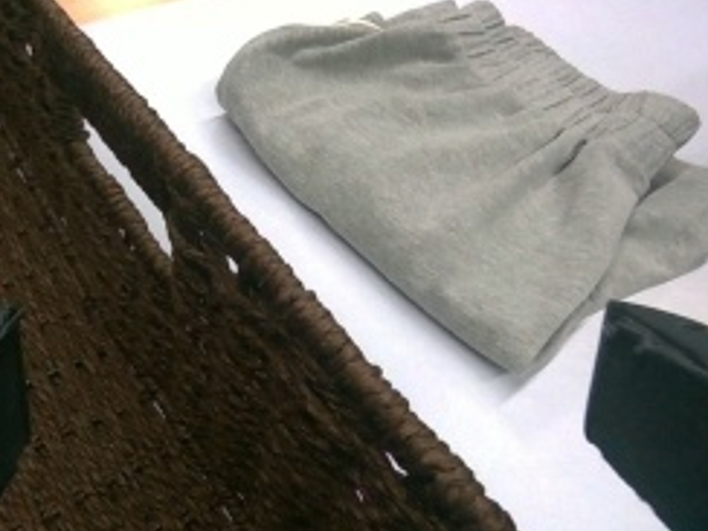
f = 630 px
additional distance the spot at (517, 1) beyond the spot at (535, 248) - 212 mm
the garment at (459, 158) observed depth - 328 mm
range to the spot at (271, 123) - 332 mm
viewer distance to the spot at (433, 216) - 297 mm
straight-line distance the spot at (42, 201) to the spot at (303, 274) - 127 mm
